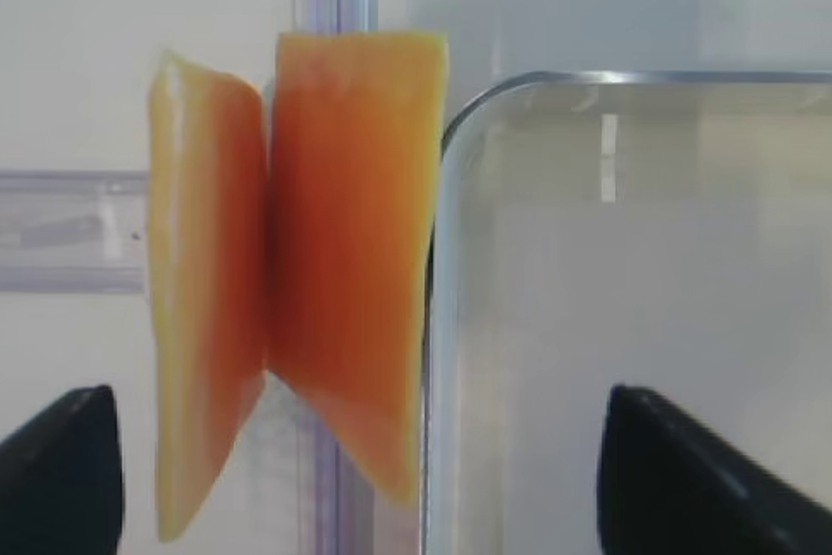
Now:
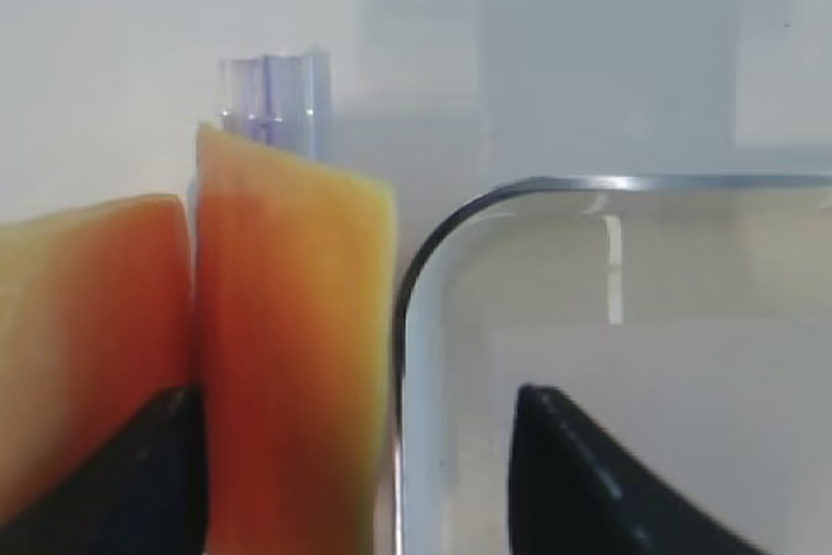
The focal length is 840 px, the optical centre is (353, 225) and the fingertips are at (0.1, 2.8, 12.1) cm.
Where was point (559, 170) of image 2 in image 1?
[556, 68]
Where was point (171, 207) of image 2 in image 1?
[257, 95]
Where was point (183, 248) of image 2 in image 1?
[262, 132]
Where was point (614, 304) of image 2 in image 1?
[606, 186]
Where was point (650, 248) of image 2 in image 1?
[636, 138]
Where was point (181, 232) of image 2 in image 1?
[261, 120]
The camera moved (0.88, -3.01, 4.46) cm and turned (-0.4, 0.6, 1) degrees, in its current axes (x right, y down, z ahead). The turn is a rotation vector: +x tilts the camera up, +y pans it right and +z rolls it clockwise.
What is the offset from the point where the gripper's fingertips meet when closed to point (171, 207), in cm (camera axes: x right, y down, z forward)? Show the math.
Same point in image 1: (257, 95)
Lens distortion: small
Without the rotation = (257, 95) rotated by (0.4, -0.6, -1) degrees = (246, 91)
Disparity in y = 91 - 207 = -116 px
Pixels from centre = 91 - 225 = -134 px
Depth = (focal length * move down - pixels from centre * move ahead) / disparity = (840 * (-3.01) - (-134) * 4.46) / (-116) = (-2528.4 - (-597.64)) / (-116) = -1930.76 / (-116) = 16.6 cm
Right of the camera = (x - centre x) * depth / focal length = (171 - 353) * 16.6 / 840 = -3.6 cm
Down from the camera = (y - centre y) * depth / focal length = (207 - 225) * 16.6 / 840 = -0.4 cm
Offset = (right, down, depth) - fingertips = (-3.6, -0.4, 16.6) - (0.1, 2.8, 12.1) = (-3.7, -3.2, 4.5) cm
Would the fingertips close on that exact spot? no
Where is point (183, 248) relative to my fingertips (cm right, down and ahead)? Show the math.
Same point in image 1: (262, 132)
Lens distortion: small
Without the rotation = (262, 132) rotated by (0.4, -0.6, -1) degrees = (251, 128)
Disparity in y = 128 - 248 = -120 px
Pixels from centre = 128 - 225 = -97 px
Depth = (focal length * move down - pixels from centre * move ahead) / disparity = (840 * (-3.01) - (-97) * 4.46) / (-120) = (-2528.4 - (-432.62)) / (-120) = -2095.78 / (-120) = 17.5 cm
Right of the camera = (x - centre x) * depth / focal length = (183 - 353) * 17.5 / 840 = -3.5 cm
Down from the camera = (y - centre y) * depth / focal length = (248 - 225) * 17.5 / 840 = 0.5 cm
Offset = (right, down, depth) - fingertips = (-3.5, 0.5, 17.5) - (0.1, 2.8, 12.1) = (-3.6, -2.3, 5.4) cm
Would the fingertips close on that exact spot? no
